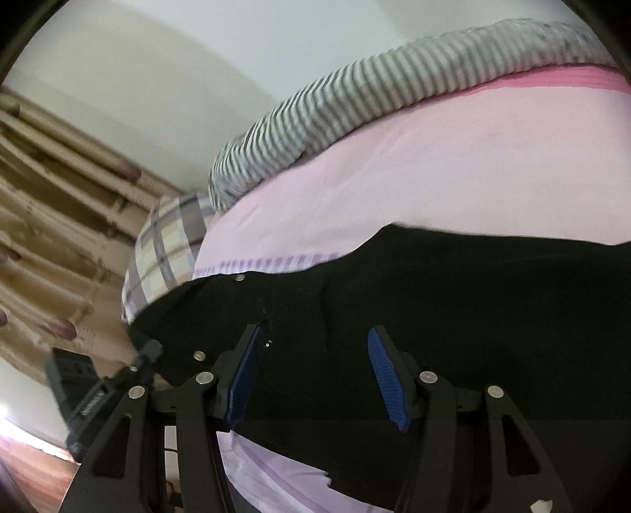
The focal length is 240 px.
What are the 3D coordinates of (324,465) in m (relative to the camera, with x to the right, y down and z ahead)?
(0.008, 0.172, 0.159)

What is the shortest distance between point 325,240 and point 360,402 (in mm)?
193

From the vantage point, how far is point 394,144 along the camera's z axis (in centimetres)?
28.8

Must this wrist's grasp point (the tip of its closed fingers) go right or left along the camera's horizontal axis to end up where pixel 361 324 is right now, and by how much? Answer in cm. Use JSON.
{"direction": "right", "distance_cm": 3.9}

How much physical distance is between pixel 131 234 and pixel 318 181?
0.905 metres

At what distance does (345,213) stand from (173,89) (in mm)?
641

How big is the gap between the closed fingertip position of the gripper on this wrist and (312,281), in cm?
13.6

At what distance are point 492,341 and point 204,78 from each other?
73.8 cm

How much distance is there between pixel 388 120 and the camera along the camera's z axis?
315mm

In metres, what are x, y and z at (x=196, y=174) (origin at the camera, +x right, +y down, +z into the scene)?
(-0.476, -0.370, 0.837)

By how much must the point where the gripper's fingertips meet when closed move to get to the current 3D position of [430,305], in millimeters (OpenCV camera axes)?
(89, -7, 45)

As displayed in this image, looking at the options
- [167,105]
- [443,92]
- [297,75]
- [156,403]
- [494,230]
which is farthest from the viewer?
[167,105]

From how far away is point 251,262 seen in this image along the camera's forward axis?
1.322 feet

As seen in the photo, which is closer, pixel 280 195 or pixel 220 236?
pixel 280 195

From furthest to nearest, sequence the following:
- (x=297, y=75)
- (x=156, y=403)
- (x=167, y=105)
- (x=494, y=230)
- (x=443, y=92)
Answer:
1. (x=167, y=105)
2. (x=297, y=75)
3. (x=443, y=92)
4. (x=494, y=230)
5. (x=156, y=403)

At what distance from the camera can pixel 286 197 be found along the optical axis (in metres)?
0.412

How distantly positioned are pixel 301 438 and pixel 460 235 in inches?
8.89

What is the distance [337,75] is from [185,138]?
1.966 feet

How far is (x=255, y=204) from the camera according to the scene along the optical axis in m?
0.486

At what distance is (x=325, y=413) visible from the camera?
7.18 inches

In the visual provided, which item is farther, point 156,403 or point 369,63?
point 369,63

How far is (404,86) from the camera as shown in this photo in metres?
0.255

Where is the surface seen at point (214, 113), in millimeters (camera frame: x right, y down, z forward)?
(-288, -439, 547)

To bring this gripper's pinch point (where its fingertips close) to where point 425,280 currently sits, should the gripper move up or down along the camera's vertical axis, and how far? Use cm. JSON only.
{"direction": "up", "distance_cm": 2.5}

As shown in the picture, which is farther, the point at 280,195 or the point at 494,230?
the point at 280,195

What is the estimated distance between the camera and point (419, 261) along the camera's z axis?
192 millimetres

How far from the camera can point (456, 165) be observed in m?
0.211
